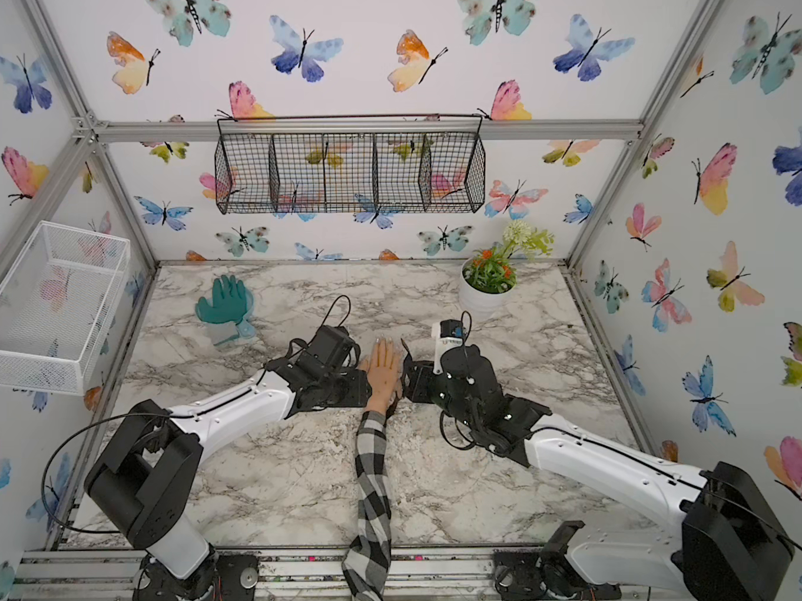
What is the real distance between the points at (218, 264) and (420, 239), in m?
0.57
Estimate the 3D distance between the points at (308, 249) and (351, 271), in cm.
14.0
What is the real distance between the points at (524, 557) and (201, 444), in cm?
63.2
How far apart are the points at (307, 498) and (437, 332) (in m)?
0.40
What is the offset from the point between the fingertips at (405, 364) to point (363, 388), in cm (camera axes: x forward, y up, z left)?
-3.8, -3.8, 8.2
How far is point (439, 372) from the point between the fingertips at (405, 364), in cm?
10.7
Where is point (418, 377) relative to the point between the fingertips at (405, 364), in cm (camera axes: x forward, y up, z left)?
-11.0, -0.6, -0.6
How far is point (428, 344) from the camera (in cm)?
106.7
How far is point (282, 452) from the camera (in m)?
0.90
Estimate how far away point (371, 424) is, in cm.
88.2
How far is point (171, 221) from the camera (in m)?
1.17
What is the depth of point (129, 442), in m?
0.47
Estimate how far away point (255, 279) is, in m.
1.21
